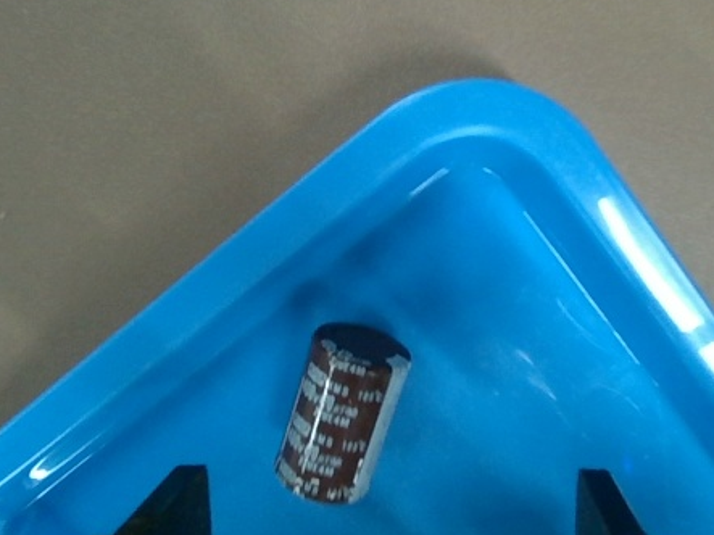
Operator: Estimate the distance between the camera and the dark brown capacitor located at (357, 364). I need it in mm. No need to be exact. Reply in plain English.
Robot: It's about 168 mm away.
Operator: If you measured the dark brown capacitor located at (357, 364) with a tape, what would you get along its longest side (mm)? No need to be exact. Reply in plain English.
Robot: Somewhere around 51 mm.
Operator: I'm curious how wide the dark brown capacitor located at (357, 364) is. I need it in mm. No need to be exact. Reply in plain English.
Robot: I'd put it at 26 mm.
